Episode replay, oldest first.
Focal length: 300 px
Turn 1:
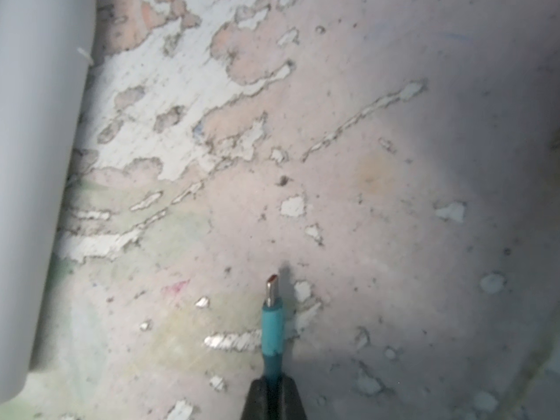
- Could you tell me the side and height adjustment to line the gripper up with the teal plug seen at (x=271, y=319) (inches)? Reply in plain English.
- Shift it 0.0 in to the right and 0.9 in up.
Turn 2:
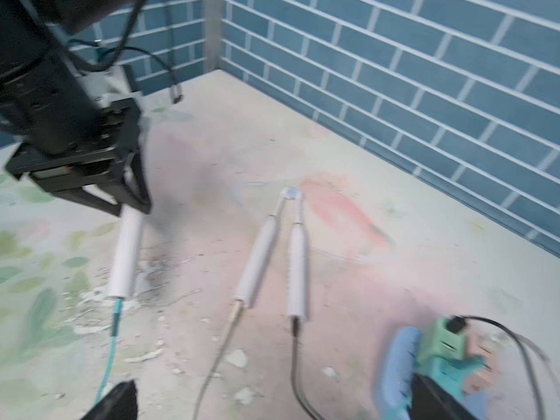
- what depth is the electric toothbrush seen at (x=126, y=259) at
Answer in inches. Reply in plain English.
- 11.4 in or so.
